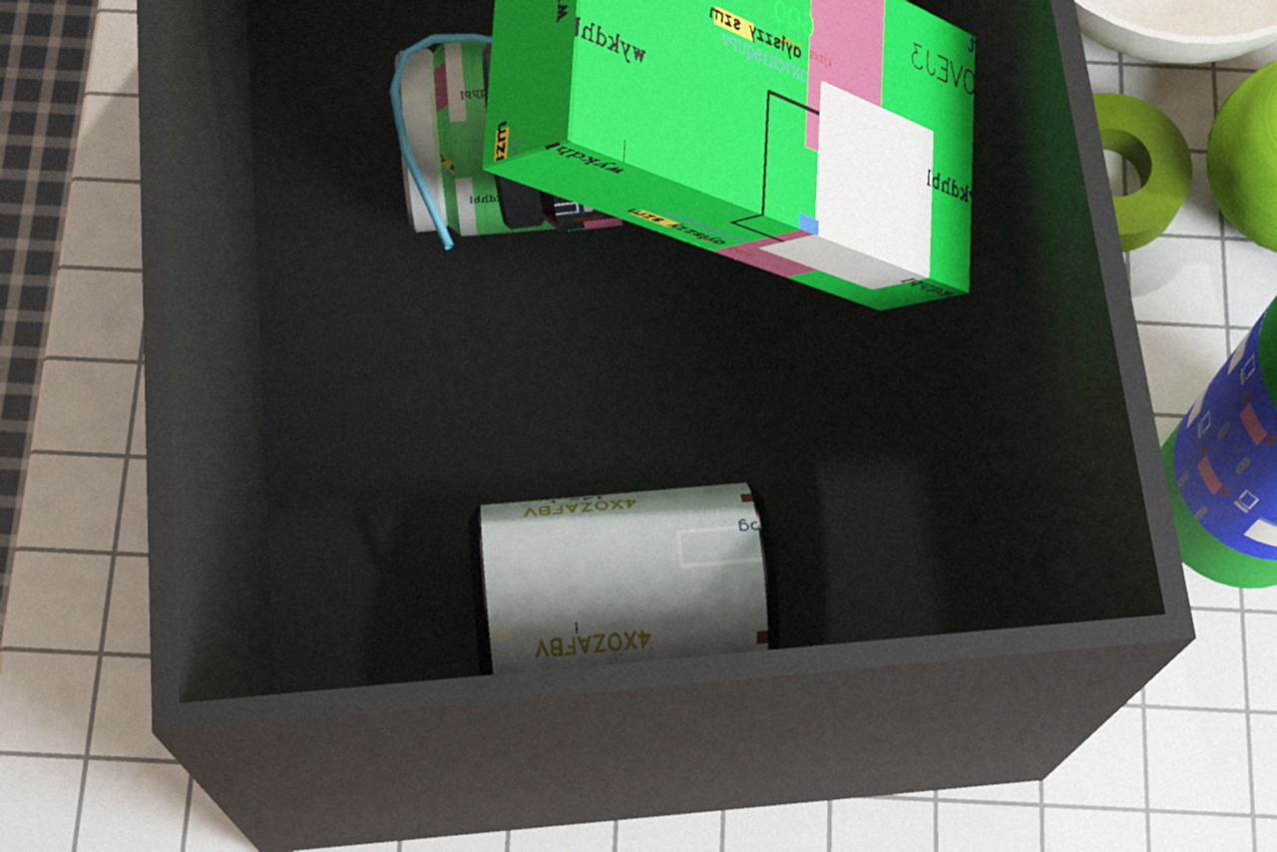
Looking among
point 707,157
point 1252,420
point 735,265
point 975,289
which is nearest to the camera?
point 707,157

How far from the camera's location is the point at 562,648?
2.538 ft

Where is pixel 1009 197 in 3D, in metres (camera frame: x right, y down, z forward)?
(0.133, -0.082, 0.772)

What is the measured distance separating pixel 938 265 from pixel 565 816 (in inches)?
9.90

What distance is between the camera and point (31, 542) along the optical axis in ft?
2.791

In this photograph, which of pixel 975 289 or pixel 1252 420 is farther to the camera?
pixel 975 289

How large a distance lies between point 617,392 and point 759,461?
6.5cm

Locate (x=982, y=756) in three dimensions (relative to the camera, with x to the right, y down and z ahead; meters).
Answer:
(0.123, 0.118, 0.767)

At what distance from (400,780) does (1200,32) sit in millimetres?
490

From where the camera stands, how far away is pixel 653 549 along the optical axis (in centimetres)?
77.6

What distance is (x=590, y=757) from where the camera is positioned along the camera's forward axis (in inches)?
27.53

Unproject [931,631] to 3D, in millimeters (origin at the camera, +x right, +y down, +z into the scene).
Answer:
(115, 81, 844)

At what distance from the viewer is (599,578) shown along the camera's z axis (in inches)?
30.38

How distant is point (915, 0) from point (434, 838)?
40.0cm

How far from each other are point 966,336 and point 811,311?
0.066 m

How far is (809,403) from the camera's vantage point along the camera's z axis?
87.6 cm

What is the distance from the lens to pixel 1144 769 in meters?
0.831

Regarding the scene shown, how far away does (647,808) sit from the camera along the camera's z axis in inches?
31.50

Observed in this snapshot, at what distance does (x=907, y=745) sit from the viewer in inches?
28.88

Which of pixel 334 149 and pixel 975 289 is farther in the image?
pixel 334 149

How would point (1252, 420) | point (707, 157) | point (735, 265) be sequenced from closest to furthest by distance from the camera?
point (707, 157) < point (1252, 420) < point (735, 265)

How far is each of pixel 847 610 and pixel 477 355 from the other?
183mm

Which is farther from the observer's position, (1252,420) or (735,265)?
(735,265)
